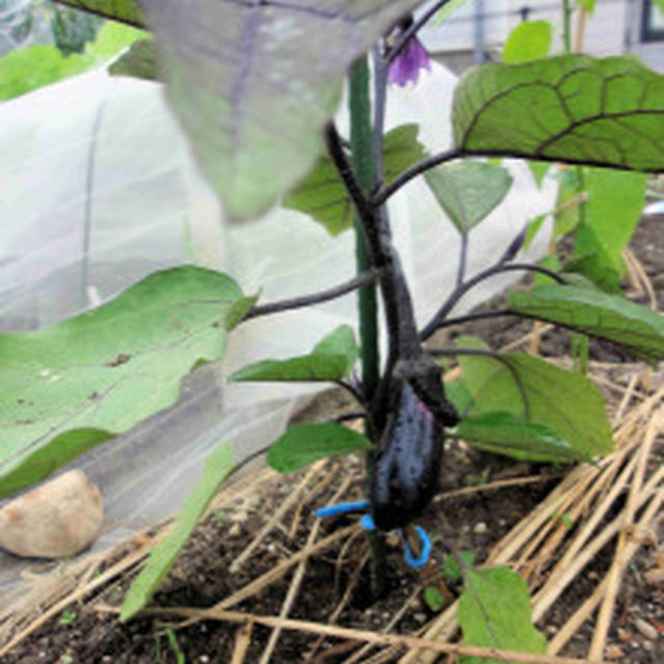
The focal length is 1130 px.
Compute the norm of the vector from the plastic plant tie at pixel column 371, row 526 to the green leaf at pixel column 178, row 531. Use cm. No need to be exact. Format: JSON -> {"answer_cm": 16}
Compute the norm of the vector from the branch at pixel column 474, row 283 to the purple eggplant flower at pixel column 409, row 63. Use cm. No need to be exact. Format: JSON -> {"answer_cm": 19}
Which one is closer up, the purple eggplant flower or the green leaf at pixel column 178, row 531? Format: JSON -> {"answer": "green leaf"}
Along whichever side is longest, how long is the green leaf at pixel column 178, row 531? Use cm. No need to be exact. Format: JSON -> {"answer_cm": 13}
